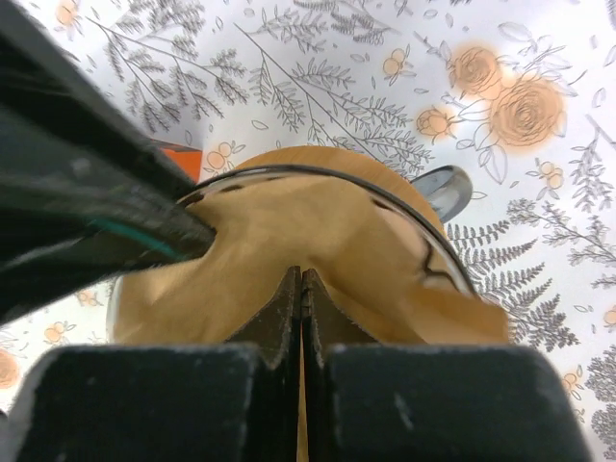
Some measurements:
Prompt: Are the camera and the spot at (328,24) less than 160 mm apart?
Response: nope

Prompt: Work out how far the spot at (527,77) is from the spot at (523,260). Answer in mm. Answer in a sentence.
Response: The spot at (527,77) and the spot at (523,260) are 118 mm apart.

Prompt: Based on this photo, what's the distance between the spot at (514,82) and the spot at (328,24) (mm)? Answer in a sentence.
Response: The straight-line distance between the spot at (514,82) and the spot at (328,24) is 121 mm.

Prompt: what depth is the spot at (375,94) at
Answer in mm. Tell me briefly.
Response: The camera depth at the spot at (375,94) is 242 mm.

